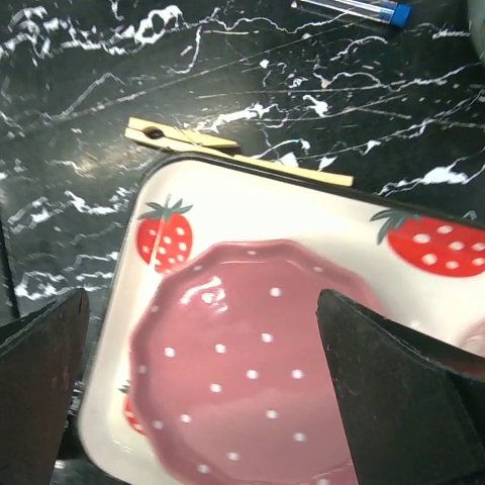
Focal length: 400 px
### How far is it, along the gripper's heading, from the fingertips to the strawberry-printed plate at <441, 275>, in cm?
That'd be 7.8 cm.

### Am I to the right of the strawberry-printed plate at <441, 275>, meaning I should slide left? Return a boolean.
False

